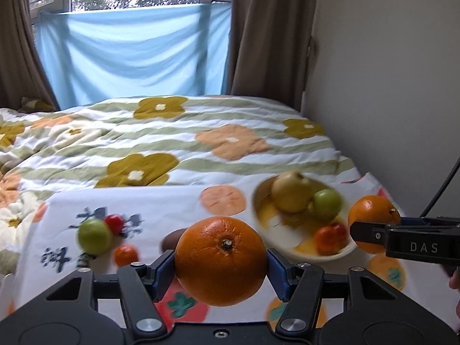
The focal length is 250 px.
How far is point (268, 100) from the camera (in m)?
1.399
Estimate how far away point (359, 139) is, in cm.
104.0
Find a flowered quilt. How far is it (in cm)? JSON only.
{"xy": [18, 159], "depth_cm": 77.9}
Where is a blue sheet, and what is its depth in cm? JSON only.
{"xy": [95, 56], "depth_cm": 123.3}
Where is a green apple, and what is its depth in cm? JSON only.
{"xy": [95, 235], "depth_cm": 30.7}
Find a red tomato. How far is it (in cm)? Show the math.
Pixel: (115, 222)
Opposite edges: (109, 214), (121, 231)
Apparent size = √((121 - 109)² + (231 - 214)²) = 21 px
Actual size ≈ 3.1 cm
Distance from the camera = focal length · actual size / apparent size = 250 · 3.1 / 21 = 36.9 cm
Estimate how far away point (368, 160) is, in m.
1.003
